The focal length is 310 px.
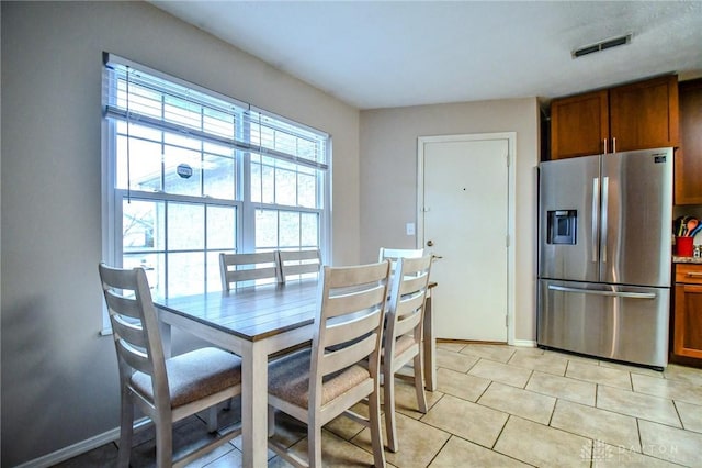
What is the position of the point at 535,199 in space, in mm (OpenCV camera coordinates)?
(1753, -328, 2984)

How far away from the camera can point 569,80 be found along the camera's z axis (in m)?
2.67

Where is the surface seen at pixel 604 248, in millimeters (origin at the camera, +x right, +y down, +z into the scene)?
(2113, 123, 2617)

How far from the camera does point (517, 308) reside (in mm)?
3020

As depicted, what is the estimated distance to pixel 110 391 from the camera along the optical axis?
64.7 inches

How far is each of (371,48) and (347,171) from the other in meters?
1.24

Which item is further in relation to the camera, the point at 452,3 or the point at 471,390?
the point at 471,390

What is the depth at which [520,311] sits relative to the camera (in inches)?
119

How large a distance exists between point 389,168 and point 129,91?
229 cm

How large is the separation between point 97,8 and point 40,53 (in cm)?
38

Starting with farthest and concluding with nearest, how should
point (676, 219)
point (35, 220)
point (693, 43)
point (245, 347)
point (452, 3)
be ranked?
point (676, 219) > point (693, 43) > point (452, 3) > point (35, 220) > point (245, 347)

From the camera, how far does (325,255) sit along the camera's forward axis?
119 inches

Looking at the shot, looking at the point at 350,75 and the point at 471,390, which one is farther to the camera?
the point at 350,75

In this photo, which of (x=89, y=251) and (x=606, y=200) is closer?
(x=89, y=251)

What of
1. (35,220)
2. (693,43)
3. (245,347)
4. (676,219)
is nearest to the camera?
(245,347)

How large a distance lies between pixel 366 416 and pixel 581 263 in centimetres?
225

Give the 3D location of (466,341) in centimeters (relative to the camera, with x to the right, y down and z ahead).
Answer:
(115, 106, 311)

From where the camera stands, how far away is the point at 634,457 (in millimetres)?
1501

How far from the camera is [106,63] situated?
161 centimetres

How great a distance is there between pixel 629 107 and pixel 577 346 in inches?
82.6

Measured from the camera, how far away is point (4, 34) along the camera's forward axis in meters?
1.35

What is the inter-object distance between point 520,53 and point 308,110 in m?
1.70

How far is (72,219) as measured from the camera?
60.5 inches
